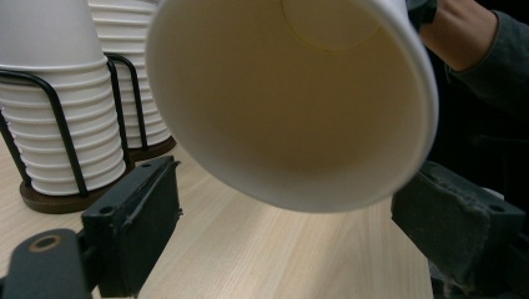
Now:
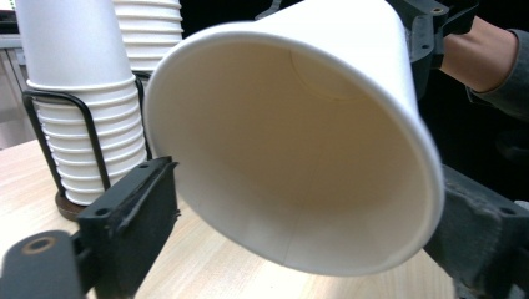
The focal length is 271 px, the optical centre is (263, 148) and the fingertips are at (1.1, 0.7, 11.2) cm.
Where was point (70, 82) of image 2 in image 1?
[32, 62]
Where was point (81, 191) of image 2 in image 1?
[49, 180]
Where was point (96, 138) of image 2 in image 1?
[65, 124]
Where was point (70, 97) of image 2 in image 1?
[33, 78]
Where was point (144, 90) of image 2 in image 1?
[117, 73]
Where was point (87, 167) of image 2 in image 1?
[55, 154]
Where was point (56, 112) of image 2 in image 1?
[18, 94]
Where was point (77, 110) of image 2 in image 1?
[42, 92]
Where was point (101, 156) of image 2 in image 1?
[71, 143]
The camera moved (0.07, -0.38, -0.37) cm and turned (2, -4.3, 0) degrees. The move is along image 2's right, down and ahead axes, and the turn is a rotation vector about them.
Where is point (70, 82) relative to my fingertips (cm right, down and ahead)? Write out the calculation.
In image 1: (32, 62)
Lens distortion: small
With the camera's turn undone = (32, 62) rotated by (-2, 4.3, 0) degrees = (67, 77)
Shift in y = 77 - 82 = -5 px, too small to triangulate
Depth by eye ~ 22.3 cm
Right of the camera = (x - centre x) * depth / focal length = (70 - 263) * 22.3 / 271 = -15.9 cm
Down from the camera = (y - centre y) * depth / focal length = (82 - 148) * 22.3 / 271 = -5.4 cm
From the fingertips = (right, down, depth) - fingertips = (-15.9, -5.4, 22.3) - (1.1, 0.7, 11.2) = (-17.0, -6.1, 11.1) cm
If I closed now, would that point be between the fingertips? no
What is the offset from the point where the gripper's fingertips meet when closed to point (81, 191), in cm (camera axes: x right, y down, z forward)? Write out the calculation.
In image 1: (49, 180)
Lens distortion: small
With the camera's turn undone = (49, 180) rotated by (-2, 4.3, 0) degrees = (79, 188)
Shift in y = 188 - 191 = -3 px, too small to triangulate
Depth by eye ~ 26.3 cm
Right of the camera = (x - centre x) * depth / focal length = (81 - 263) * 26.3 / 271 = -17.7 cm
Down from the camera = (y - centre y) * depth / focal length = (191 - 148) * 26.3 / 271 = 4.2 cm
From the fingertips = (right, down, depth) - fingertips = (-17.7, 4.2, 26.3) - (1.1, 0.7, 11.2) = (-18.8, 3.5, 15.1) cm
If I closed now, would that point be between the fingertips? no
